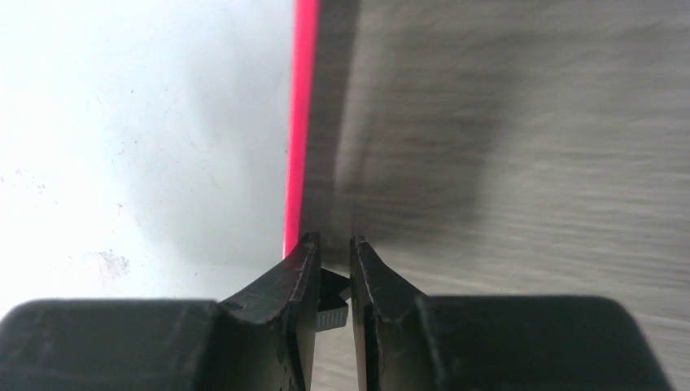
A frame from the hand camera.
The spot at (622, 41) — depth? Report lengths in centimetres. Estimated at 8.9cm.
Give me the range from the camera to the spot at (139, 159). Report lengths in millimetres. Approximately 166mm.
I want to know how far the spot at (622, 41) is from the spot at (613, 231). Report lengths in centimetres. That's roughly 5.9cm.
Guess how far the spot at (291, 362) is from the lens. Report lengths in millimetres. I'd say 70mm.
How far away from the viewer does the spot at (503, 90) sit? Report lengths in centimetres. Depth: 10.4cm.
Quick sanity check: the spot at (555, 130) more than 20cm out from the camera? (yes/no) No
